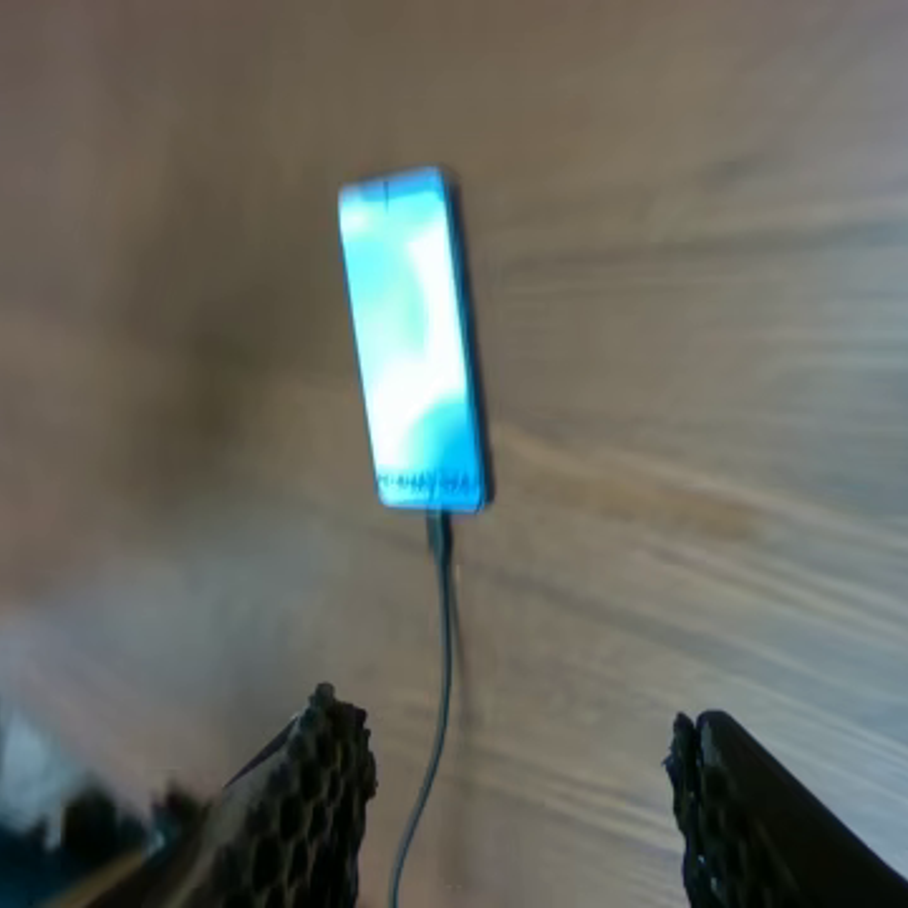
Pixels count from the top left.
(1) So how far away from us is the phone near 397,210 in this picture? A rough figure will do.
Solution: 15 inches.
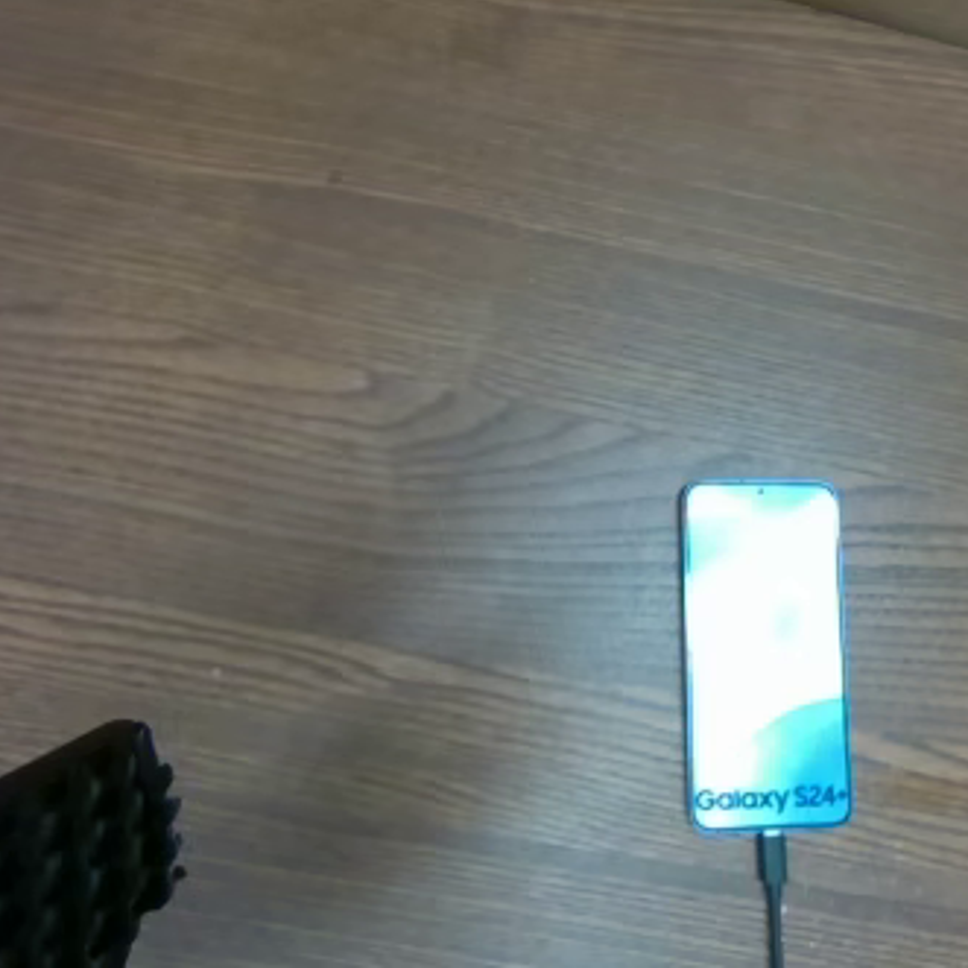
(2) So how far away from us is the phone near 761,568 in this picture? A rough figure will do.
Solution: 18 inches.
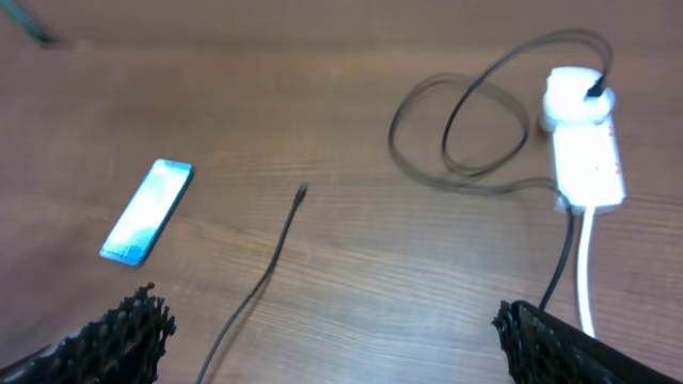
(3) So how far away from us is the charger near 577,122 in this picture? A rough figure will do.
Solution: 16 inches.
